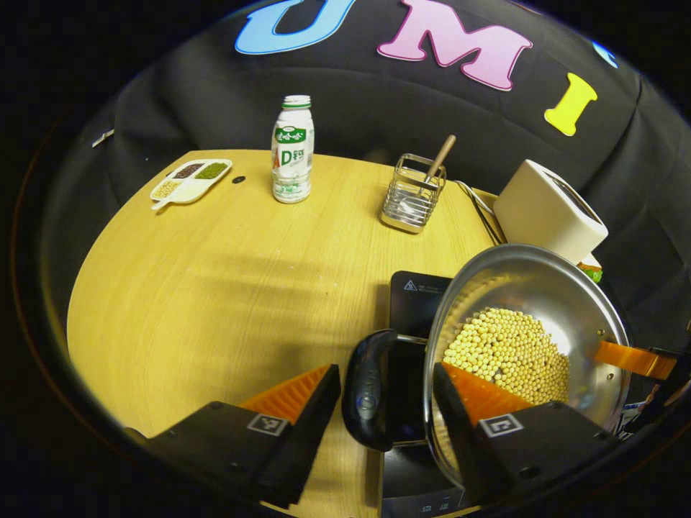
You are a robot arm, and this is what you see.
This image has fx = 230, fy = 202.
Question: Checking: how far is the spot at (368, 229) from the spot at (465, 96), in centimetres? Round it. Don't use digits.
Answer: forty-three centimetres

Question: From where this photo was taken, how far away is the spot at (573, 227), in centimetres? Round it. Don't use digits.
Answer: twenty centimetres

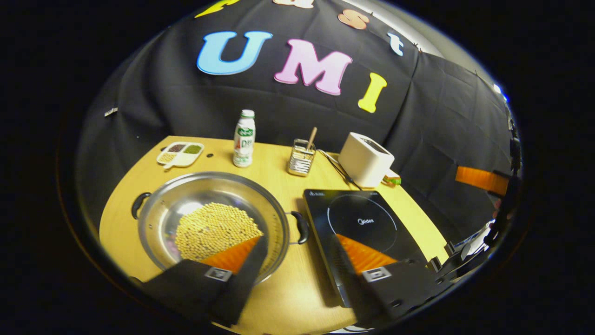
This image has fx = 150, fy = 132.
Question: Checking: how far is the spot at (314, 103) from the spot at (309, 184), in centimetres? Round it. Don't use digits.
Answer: forty-seven centimetres

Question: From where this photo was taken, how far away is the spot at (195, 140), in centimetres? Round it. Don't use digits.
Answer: fifty-five centimetres

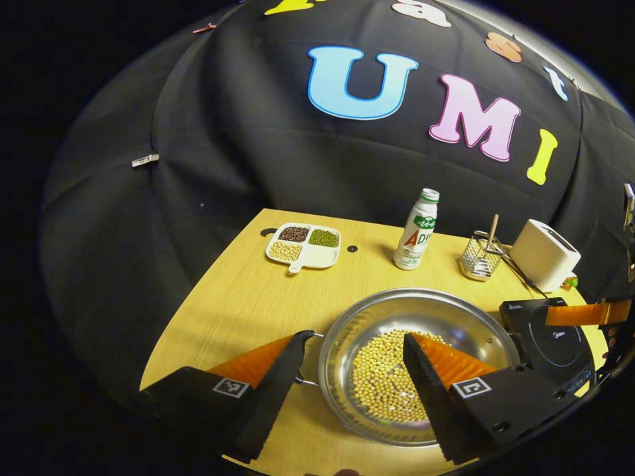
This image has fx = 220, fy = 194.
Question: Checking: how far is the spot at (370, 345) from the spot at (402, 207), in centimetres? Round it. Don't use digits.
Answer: fifty-two centimetres

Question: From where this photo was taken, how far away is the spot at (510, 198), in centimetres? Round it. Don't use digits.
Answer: fifty-six centimetres

